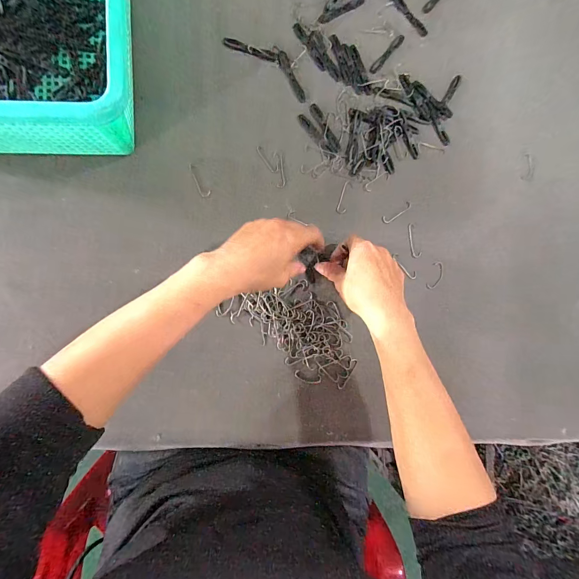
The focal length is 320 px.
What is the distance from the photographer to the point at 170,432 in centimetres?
35.8

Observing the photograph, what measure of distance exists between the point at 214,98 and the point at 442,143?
0.30 metres

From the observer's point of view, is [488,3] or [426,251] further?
[488,3]

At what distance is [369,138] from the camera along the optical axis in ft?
1.35

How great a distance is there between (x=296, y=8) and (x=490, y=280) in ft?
1.45

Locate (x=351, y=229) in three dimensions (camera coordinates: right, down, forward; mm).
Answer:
(79, -76, 406)

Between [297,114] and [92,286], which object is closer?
[92,286]

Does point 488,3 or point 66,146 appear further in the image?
point 488,3

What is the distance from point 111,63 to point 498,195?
0.46m

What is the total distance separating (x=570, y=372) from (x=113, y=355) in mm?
564

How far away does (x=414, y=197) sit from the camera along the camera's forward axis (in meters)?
0.42

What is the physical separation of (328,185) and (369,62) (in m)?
0.18

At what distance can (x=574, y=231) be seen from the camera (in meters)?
0.44

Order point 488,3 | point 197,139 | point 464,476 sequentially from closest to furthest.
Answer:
point 464,476 → point 197,139 → point 488,3

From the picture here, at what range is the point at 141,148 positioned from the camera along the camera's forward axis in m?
0.37

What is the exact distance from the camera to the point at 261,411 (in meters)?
0.38

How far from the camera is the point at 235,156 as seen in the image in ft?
1.29

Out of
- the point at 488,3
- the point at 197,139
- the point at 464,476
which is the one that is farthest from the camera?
the point at 488,3

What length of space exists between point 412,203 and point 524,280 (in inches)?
7.36

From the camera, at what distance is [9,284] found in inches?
13.40

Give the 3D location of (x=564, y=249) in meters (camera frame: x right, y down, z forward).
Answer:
(0.379, -0.055, 0.439)

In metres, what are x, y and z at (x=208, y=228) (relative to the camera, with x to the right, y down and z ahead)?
(-0.098, -0.074, 0.385)

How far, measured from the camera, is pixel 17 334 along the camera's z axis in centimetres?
33.8
